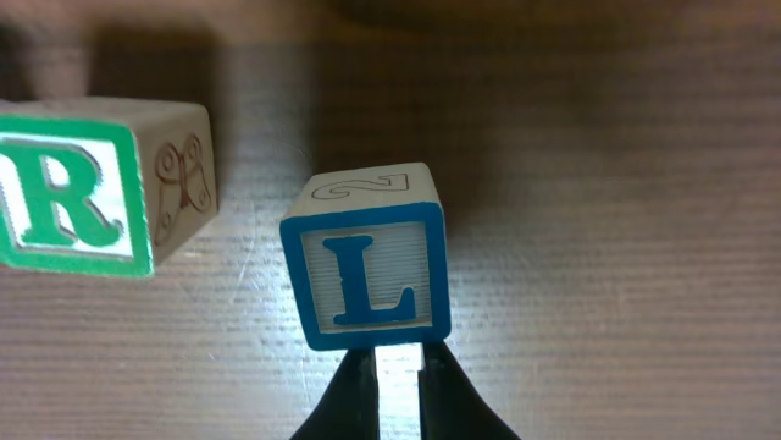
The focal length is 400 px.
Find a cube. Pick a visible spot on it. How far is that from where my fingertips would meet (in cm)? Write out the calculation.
Where the fingertips would meet: at (385, 363), depth: about 9.5 cm
Cube: at (361, 227), depth: about 7.2 cm
Ahead = object depth - fingertip depth = 7.2 - 9.5 = -2.3 cm
Right of the fingertips: about -0.4 cm
Down from the fingertips: about -3.3 cm
Straight-line distance = sqrt(ahead^2 + right^2 + down^2) = sqrt((-2.3)^2 + (-0.4)^2 + (-3.3)^2) = 4.0 cm
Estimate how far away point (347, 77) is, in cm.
9.1
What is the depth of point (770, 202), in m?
0.10
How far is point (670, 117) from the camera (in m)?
0.09
